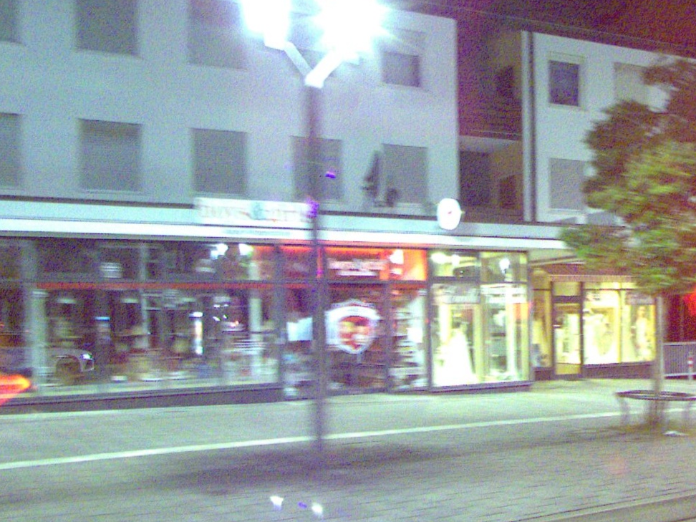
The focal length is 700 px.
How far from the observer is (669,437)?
9581mm

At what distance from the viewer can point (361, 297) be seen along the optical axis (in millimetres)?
17511

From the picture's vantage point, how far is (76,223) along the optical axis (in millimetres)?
11464

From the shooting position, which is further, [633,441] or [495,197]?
[495,197]

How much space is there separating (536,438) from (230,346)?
22.1 ft

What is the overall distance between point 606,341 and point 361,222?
13.2 m

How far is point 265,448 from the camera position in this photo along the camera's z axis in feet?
27.4

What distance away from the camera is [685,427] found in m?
10.8

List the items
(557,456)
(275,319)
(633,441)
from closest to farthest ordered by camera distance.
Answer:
(557,456) → (633,441) → (275,319)

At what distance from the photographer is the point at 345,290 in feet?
56.8

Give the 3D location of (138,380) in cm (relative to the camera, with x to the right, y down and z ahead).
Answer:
(-377, 205, 1233)

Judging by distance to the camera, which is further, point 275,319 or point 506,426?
point 275,319

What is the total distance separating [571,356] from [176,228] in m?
14.6

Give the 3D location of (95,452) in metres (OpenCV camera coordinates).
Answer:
(-2.91, 2.11, 7.80)

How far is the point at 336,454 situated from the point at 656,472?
3357 mm

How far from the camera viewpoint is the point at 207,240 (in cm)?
1307

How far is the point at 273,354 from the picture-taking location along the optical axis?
13570mm

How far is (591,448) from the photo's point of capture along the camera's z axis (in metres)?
8.78

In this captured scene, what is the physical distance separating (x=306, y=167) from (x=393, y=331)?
843cm

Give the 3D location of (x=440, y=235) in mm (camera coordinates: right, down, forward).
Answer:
(1905, -471, 14840)

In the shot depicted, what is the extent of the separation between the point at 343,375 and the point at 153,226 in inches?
262

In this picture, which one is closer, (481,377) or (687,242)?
(687,242)

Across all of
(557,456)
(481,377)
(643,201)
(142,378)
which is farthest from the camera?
(481,377)
